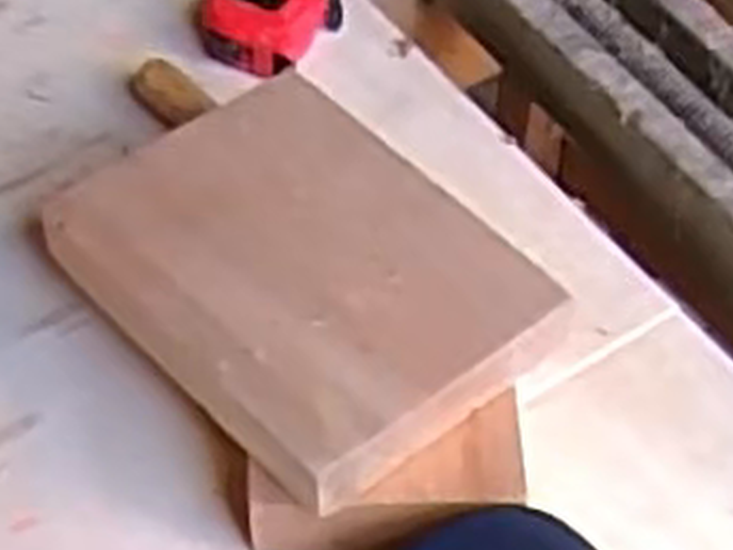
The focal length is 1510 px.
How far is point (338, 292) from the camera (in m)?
0.672
